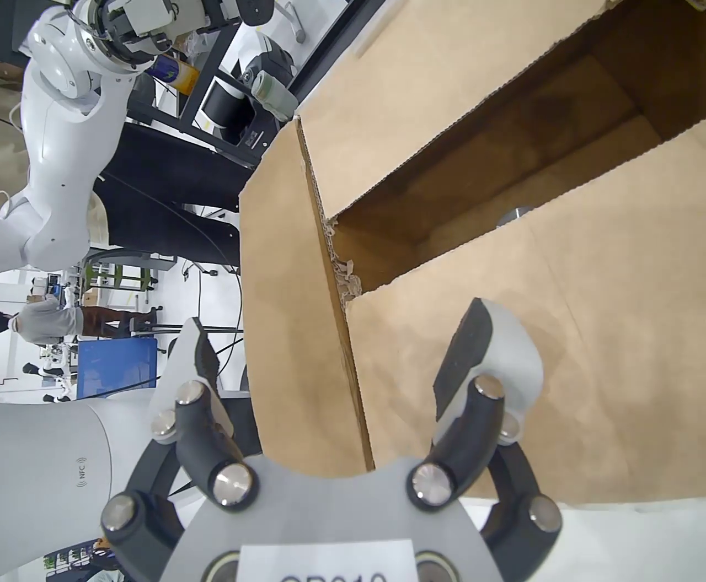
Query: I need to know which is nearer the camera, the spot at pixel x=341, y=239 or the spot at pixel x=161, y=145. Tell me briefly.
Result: The spot at pixel x=341, y=239 is nearer.
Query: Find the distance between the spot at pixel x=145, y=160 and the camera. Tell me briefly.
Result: It's 24.9 inches away.
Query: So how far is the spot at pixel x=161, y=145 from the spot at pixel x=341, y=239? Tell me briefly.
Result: Estimated: 28.3 inches.
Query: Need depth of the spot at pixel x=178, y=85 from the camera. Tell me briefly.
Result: The depth is 20.5 inches.
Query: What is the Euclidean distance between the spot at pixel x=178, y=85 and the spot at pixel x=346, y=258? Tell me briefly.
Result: approx 24.1 inches
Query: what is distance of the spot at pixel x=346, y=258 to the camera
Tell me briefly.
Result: Estimated at 8.3 inches.
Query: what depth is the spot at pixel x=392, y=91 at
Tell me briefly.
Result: 6.8 inches, roughly.
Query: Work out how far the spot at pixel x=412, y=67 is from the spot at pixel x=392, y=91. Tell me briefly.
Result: I get 0.7 inches.
